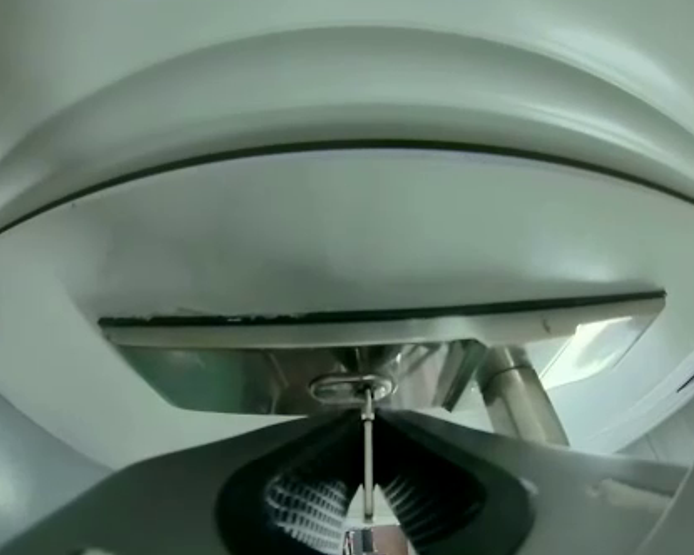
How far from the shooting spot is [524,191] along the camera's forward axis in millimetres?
57

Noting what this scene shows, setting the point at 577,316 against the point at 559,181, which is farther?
the point at 577,316

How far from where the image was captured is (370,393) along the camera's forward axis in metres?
0.12

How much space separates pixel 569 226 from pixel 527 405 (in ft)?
0.24

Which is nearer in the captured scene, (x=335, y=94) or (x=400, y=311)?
(x=335, y=94)

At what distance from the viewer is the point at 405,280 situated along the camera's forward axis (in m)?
0.08

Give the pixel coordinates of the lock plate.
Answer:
(388, 350)

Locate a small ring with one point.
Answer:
(353, 388)

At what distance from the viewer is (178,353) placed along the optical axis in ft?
0.32

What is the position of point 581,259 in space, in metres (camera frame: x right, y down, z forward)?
(0.084, -0.007, 0.070)

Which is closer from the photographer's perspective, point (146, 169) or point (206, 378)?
point (146, 169)

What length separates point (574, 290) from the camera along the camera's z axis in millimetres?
81

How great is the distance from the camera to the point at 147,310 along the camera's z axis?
96mm

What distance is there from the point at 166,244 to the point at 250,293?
0.110 feet

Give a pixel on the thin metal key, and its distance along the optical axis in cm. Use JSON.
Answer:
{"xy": [368, 457], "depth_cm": 9.2}

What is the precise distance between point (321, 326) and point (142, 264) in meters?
0.07

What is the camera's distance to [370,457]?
0.09m

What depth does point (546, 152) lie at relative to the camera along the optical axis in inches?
2.06

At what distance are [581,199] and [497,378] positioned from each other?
0.270 feet

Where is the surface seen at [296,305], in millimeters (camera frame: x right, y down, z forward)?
(-18, 10, 91)
